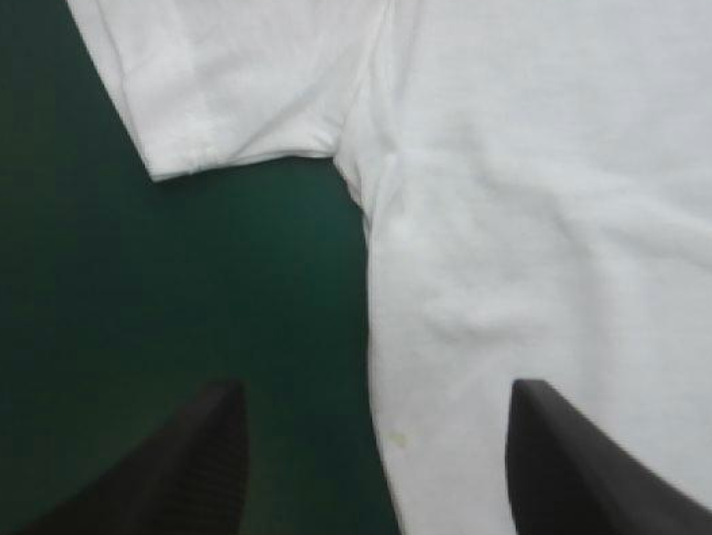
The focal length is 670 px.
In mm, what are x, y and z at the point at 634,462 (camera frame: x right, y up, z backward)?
(37, -26, -89)

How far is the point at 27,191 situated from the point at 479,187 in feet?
0.526

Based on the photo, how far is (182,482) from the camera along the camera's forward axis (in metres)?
0.087

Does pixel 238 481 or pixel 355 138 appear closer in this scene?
pixel 238 481

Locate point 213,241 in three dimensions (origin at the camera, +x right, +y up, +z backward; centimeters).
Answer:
(-5.0, 0.9, -23.7)

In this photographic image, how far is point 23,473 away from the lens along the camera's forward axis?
0.248 metres

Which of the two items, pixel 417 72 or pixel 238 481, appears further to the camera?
pixel 417 72

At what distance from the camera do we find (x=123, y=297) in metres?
0.241

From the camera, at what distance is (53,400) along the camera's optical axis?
0.807ft

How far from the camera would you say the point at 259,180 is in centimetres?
23.6

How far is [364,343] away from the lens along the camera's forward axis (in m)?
0.233

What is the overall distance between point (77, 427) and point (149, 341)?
4.0cm

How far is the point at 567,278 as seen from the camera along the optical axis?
226 millimetres

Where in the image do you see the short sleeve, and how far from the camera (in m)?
(230, 68), 0.235 m

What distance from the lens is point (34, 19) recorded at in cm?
24.1

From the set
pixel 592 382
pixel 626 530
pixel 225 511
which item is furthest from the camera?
pixel 592 382

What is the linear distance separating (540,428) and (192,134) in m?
0.177

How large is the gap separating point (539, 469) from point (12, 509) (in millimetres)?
219
